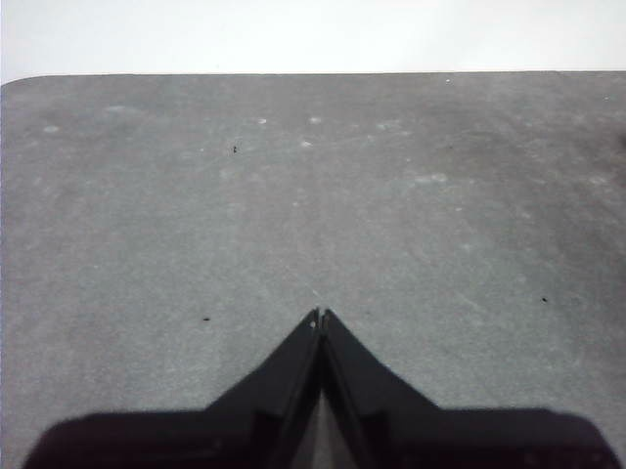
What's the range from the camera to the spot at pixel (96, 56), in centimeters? 66.9
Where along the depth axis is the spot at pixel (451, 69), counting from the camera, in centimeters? 72.5
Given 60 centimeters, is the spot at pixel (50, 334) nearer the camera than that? Yep
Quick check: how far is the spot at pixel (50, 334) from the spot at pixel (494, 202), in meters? 0.348
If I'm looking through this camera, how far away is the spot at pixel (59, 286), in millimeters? 295
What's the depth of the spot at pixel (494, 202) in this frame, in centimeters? 39.1
